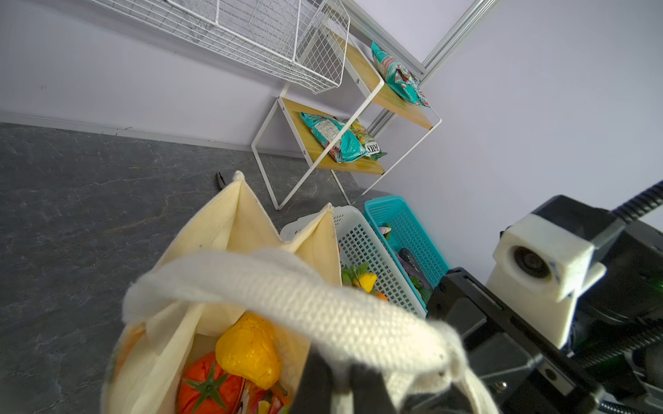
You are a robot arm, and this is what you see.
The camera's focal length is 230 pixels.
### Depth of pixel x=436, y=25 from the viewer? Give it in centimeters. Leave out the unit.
64.5

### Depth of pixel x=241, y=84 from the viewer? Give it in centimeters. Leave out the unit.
51.9

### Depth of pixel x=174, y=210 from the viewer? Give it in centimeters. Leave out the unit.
42.5

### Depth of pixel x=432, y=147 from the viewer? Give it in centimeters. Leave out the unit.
77.6

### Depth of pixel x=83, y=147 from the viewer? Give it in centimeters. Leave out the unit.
39.2

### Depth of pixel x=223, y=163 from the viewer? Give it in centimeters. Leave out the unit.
55.4

